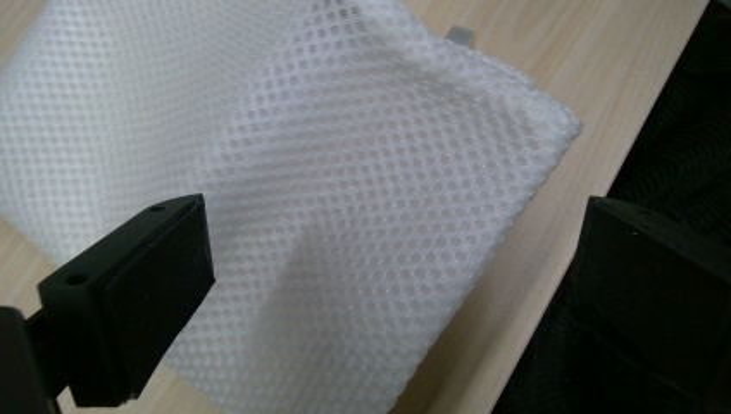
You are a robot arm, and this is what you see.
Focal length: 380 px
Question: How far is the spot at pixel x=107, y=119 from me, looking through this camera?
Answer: 16 cm

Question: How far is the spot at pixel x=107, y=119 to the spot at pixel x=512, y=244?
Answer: 18 cm

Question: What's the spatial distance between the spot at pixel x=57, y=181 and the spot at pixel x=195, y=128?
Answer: 6 cm

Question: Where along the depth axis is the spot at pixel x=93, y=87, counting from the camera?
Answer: 16 cm

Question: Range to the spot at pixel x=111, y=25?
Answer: 17 cm

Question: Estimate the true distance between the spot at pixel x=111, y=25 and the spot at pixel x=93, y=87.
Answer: 3 cm

